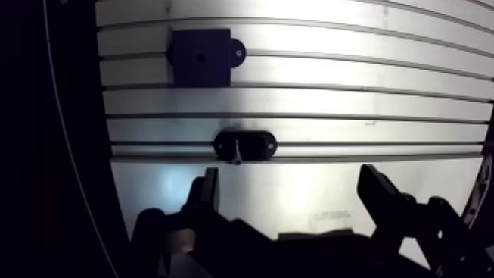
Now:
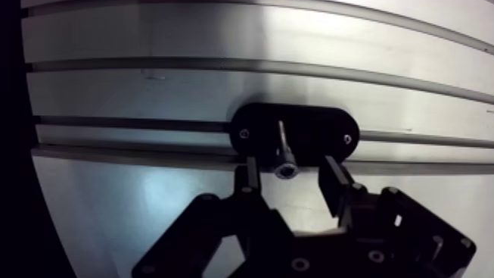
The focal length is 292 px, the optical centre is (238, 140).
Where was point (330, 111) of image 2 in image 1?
[261, 134]
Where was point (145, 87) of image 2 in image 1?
[173, 126]
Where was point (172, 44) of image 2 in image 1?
[185, 106]
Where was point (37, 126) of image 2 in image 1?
[112, 146]
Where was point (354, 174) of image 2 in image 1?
[279, 164]
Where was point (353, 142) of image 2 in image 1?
[274, 148]
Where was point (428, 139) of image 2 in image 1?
[325, 143]
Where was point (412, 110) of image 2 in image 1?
[310, 129]
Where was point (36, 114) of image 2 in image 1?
[112, 140]
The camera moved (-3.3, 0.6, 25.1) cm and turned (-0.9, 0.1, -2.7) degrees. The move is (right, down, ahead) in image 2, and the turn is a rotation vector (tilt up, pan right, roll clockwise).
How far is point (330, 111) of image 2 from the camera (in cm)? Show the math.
Same point in image 1: (261, 134)
Lens distortion: small
Without the rotation = (261, 134) rotated by (0.9, -0.1, 2.7) degrees = (261, 130)
Disparity in x = 261 − 330 = -69 px
Pixels from centre = 261 − 238 = 23 px
Depth = (focal length × move right − pixels from centre × move ahead) ÷ disparity = (292 × (-3.3) − 23 × 25.1) ÷ (-69) = (-963.6 − 577.3) ÷ (-69) = -1540.9 ÷ (-69) = 22.3 cm
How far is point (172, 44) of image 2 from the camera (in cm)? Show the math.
Same point in image 1: (185, 106)
Lens distortion: too large to triangulate
Estimated depth ≈ 20.0 cm
